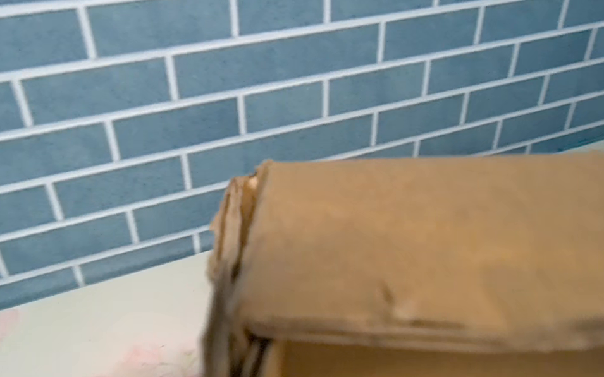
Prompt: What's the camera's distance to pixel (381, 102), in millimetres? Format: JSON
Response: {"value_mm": 508}

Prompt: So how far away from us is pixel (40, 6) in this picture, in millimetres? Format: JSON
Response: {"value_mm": 320}

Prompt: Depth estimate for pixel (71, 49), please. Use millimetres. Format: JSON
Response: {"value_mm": 338}

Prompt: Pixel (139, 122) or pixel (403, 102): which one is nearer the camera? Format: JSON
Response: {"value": "pixel (139, 122)"}

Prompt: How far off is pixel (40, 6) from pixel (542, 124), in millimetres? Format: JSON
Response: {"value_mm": 618}

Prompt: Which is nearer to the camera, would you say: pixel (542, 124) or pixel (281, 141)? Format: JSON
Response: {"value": "pixel (281, 141)"}

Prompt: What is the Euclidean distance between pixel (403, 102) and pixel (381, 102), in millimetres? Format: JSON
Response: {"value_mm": 31}

